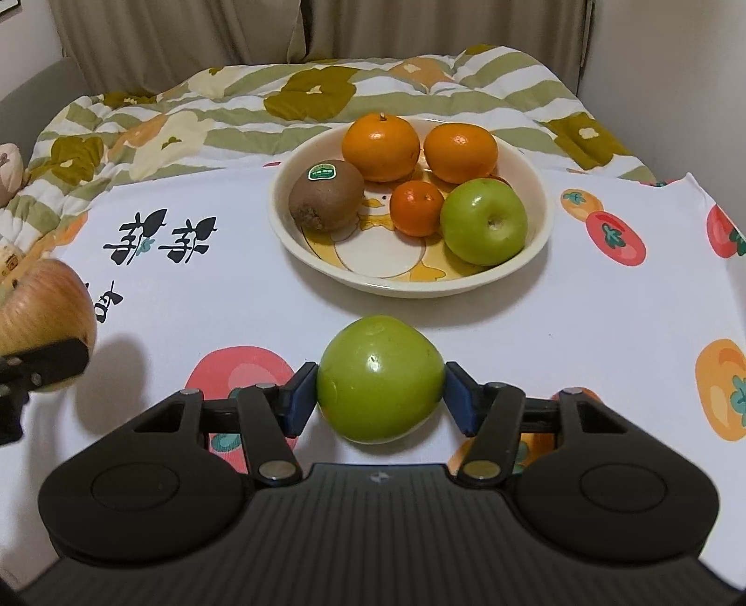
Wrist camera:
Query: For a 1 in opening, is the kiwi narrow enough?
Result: no
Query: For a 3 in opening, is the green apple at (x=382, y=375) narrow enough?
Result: yes
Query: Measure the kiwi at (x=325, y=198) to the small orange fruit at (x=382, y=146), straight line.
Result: 3 in
